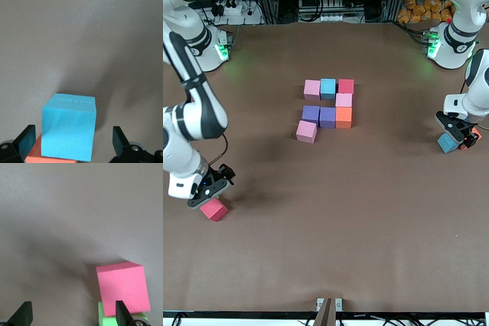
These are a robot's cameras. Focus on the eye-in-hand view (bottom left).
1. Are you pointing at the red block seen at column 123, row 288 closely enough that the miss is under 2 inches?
no
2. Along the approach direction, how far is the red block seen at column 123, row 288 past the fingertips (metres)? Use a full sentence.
Along where the gripper points, the separation between its tips and the red block seen at column 123, row 288 is 0.025 metres.
